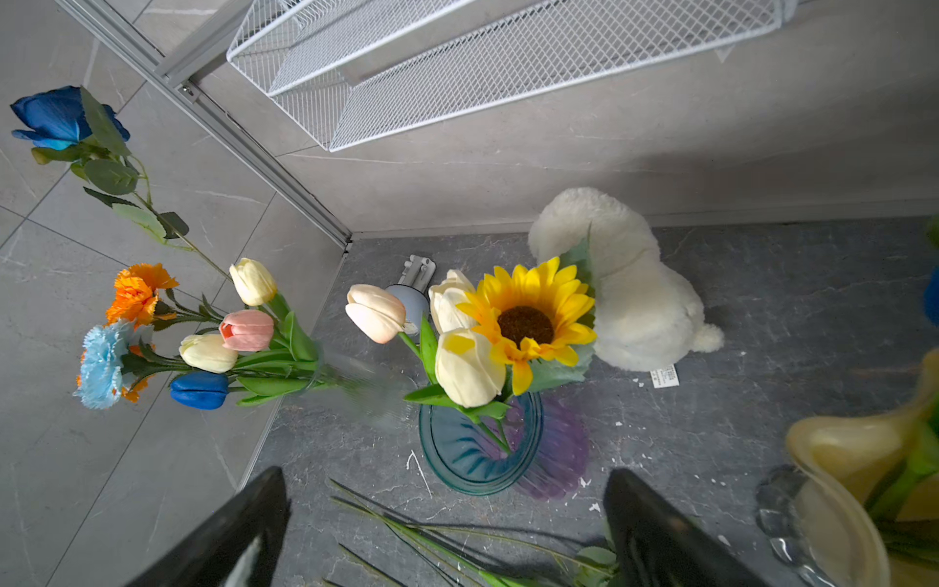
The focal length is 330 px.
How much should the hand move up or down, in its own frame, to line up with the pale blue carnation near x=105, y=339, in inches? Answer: Down: 2.4 inches.
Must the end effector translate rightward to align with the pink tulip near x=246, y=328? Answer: No.
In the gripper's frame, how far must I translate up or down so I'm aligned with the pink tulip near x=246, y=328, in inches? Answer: Down: 2.5 inches.
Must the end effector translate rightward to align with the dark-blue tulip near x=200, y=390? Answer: No.
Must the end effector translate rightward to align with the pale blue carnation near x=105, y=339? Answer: No.
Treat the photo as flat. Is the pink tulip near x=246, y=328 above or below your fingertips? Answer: Above.
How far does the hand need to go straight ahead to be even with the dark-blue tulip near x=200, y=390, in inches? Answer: 6.3 inches.
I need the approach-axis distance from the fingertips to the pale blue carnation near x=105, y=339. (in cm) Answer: 15.7 centimetres.
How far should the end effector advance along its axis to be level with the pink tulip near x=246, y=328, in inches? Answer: 6.9 inches.
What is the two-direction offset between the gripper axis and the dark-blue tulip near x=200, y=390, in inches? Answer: Left: 8.8 inches / down: 4.4 inches.
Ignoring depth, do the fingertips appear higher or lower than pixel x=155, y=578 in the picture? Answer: Higher.
